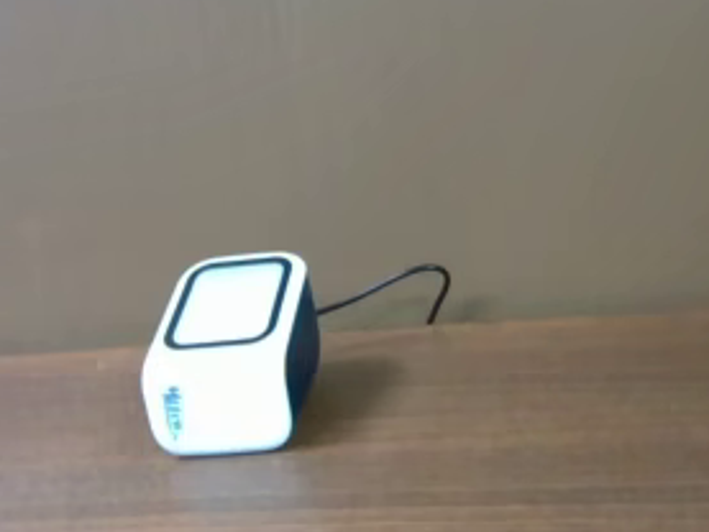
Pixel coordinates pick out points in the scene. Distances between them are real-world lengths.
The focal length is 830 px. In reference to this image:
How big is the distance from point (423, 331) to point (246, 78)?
0.225 metres

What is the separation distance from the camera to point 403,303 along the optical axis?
66.6 centimetres

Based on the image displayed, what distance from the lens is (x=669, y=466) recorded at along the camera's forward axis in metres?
0.412

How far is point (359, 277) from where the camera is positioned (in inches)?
26.28

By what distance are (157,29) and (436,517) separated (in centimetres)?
41.3

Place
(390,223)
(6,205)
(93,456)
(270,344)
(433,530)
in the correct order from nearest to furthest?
1. (433,530)
2. (270,344)
3. (93,456)
4. (390,223)
5. (6,205)

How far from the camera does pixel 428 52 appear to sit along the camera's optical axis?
59.6 centimetres

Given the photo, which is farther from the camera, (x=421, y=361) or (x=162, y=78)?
(x=162, y=78)

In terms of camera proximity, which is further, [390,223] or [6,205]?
[6,205]

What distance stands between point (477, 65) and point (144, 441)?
1.108 ft

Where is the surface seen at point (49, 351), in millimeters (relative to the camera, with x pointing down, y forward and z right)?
(76, 762, -256)

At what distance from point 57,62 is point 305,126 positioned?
18.8 centimetres

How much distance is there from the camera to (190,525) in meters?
0.456

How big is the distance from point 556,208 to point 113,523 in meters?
0.363

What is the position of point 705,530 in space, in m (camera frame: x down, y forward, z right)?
(0.124, 0.360, 0.164)

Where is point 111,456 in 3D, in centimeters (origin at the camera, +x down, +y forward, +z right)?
(12.1, 54.6, -15.0)

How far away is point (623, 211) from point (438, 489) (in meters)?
0.274

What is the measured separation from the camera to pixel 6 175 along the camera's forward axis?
2.341ft

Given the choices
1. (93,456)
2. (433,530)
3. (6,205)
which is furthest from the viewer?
(6,205)

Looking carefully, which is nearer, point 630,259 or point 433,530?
point 433,530

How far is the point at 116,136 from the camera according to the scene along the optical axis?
2.228 feet

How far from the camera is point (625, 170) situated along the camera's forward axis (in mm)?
586

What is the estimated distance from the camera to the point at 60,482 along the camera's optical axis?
52.7 cm
